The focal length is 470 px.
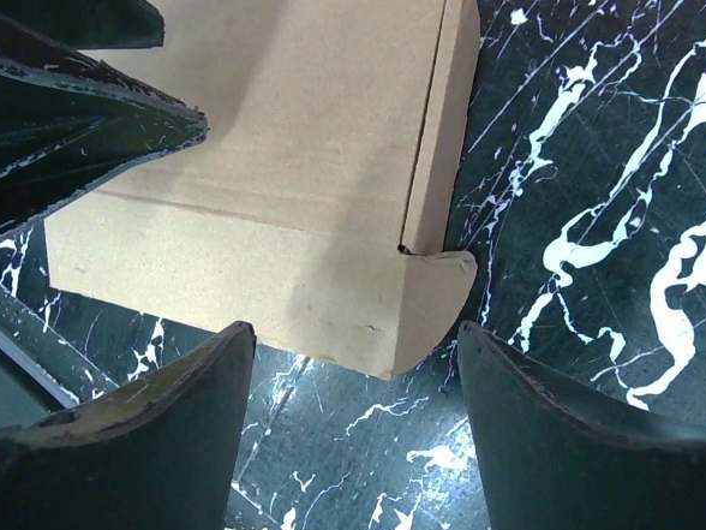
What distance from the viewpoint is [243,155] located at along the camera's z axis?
0.18 meters

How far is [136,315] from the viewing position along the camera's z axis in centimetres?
26.3

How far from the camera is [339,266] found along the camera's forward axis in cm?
16.3

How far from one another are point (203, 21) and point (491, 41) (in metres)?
0.12

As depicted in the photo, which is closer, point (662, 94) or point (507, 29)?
point (662, 94)

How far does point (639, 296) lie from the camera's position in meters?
0.18

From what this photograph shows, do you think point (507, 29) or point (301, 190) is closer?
point (301, 190)

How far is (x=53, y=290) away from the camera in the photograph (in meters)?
0.29

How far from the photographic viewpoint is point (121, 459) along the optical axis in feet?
0.22

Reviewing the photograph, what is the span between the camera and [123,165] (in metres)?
0.16

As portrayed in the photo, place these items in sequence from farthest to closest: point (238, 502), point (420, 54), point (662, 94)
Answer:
point (238, 502) > point (662, 94) > point (420, 54)

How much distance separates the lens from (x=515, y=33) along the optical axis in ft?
0.64

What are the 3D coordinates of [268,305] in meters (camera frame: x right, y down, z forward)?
(-0.031, 0.015, 0.172)

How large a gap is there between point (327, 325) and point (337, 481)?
3.83 inches

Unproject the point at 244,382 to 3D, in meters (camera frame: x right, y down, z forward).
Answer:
(-0.031, 0.034, 0.135)

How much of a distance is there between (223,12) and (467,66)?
9.7 centimetres

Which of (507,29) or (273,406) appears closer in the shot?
(507,29)

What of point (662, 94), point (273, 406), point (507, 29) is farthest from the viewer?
point (273, 406)

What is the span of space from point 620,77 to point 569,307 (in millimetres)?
92

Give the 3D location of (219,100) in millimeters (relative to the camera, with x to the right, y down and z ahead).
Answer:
(-52, -64, 184)

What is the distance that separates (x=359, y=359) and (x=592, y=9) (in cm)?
16.5

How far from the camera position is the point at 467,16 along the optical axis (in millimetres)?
160

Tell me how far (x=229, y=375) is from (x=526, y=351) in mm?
125
